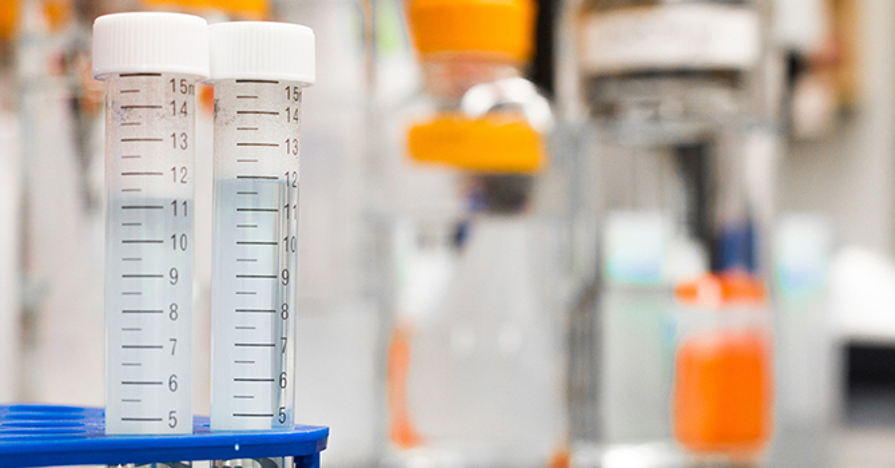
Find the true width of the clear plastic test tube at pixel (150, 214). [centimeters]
1.7 cm
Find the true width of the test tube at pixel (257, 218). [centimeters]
1.6 cm
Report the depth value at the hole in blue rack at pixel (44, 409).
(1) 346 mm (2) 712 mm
(1) 346 mm
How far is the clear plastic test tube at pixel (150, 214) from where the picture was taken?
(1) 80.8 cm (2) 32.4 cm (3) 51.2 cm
(2) 32.4 cm
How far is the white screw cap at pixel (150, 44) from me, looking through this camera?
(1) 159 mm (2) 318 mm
(2) 318 mm
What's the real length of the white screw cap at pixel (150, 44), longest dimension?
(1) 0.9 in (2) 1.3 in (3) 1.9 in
(1) 0.9 in
